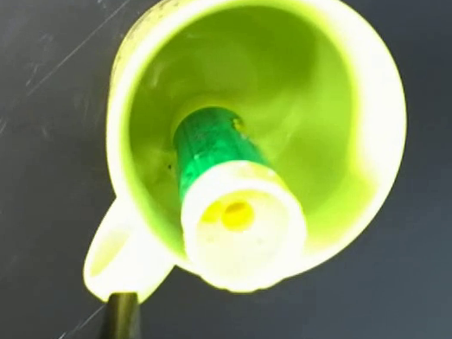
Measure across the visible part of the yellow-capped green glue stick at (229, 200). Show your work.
Real size: about 2.8 cm
Edge pixels: (182, 233), (273, 170)
Size in the image = sqrt((273 - 182)^2 + (233 - 170)^2) = 111 px
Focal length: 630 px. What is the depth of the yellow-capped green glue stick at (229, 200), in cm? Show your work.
Distance = focal length * real size / size in the image = 630 * 2.8 / 111 = 15.9 cm
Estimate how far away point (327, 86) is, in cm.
22.7
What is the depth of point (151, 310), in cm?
30.1
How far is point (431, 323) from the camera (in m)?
0.327
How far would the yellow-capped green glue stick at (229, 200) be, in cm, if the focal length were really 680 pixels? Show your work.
Distance = focal length * real size / size in the image = 680 * 2.8 / 111 = 17.2 cm
